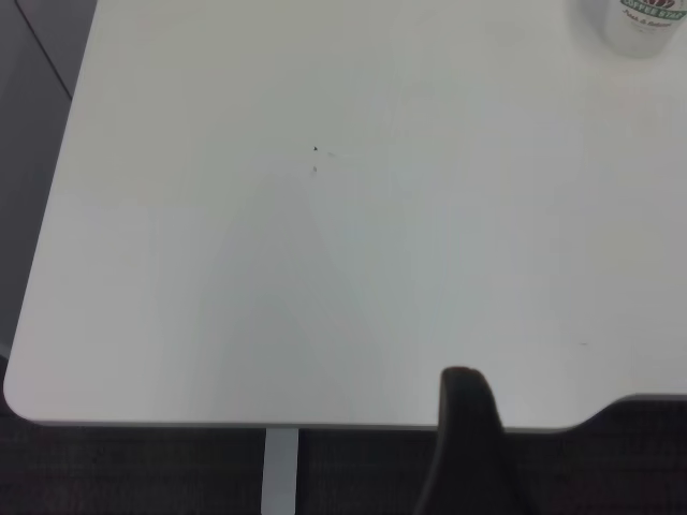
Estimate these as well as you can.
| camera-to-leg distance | 47.3 inches |
